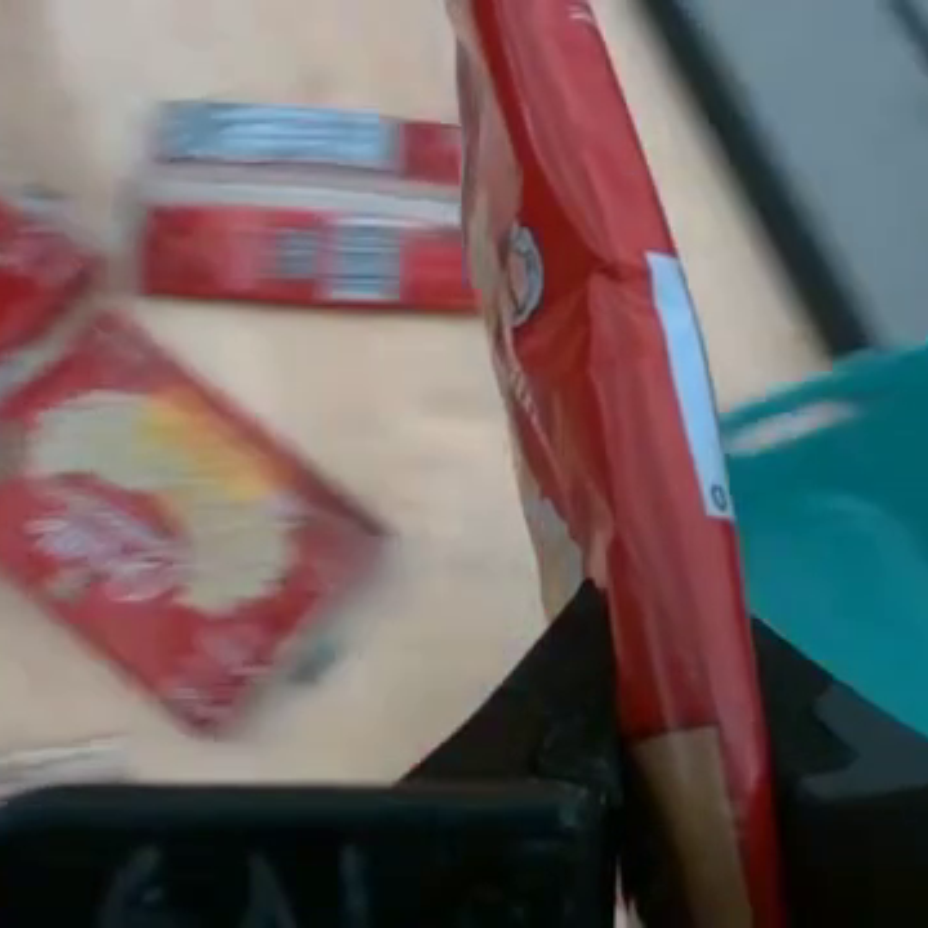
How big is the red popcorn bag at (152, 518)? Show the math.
True size ~ 16.1 cm
Edge pixels: (4, 400), (316, 650)
Apparent size = sqrt((316 - 4)**2 + (650 - 400)**2) = 400 px
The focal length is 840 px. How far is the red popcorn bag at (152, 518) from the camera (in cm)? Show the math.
Depth = focal length * true size / apparent size = 840 * 16.1 / 400 = 33.8 cm
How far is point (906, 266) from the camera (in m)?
1.409
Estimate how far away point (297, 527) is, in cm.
32.7
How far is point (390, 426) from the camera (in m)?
0.358
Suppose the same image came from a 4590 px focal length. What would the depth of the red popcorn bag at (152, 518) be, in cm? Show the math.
Depth = focal length * true size / apparent size = 4590 * 16.1 / 400 = 184.7 cm
